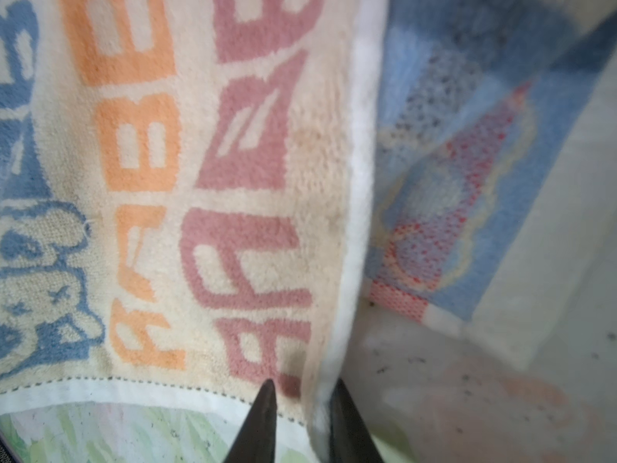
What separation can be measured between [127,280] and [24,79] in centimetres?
8.9

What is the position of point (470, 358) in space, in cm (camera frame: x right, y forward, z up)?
(4.8, 7.6, -3.5)

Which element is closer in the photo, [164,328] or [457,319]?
[457,319]

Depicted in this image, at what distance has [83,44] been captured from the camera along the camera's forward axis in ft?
0.325

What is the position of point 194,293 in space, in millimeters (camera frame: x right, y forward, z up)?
(-47, 105, -24)

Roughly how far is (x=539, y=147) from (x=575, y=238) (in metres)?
0.022

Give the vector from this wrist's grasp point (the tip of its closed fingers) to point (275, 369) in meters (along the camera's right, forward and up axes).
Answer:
(-0.009, 0.007, 0.005)

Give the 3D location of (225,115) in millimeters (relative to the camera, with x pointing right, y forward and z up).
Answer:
(-28, 87, 36)

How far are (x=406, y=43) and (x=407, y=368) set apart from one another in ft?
0.290

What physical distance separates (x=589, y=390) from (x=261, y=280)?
0.095 meters

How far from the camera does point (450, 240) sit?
75 millimetres

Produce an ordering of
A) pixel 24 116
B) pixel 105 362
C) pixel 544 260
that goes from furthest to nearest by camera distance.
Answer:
pixel 105 362 → pixel 24 116 → pixel 544 260

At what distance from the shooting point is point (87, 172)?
11.0 cm

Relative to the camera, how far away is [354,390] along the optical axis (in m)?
0.092

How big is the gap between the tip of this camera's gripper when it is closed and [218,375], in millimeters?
42

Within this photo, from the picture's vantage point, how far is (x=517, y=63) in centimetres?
6.4

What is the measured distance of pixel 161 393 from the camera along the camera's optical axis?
127 mm

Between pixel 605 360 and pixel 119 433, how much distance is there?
24.6cm

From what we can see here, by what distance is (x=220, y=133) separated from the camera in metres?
0.089

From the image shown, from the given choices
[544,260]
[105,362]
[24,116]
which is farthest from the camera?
[105,362]

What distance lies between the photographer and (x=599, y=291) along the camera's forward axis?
0.208ft

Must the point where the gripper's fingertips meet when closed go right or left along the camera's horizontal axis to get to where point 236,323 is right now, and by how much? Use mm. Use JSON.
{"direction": "left", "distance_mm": 26}

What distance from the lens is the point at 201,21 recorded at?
0.275 feet

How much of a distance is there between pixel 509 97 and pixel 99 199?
149 millimetres

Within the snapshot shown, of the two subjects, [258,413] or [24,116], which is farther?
[24,116]

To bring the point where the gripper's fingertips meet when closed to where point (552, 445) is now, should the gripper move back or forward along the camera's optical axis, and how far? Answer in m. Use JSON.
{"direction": "back", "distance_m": 0.022}

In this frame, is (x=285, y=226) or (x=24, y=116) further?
(x=24, y=116)
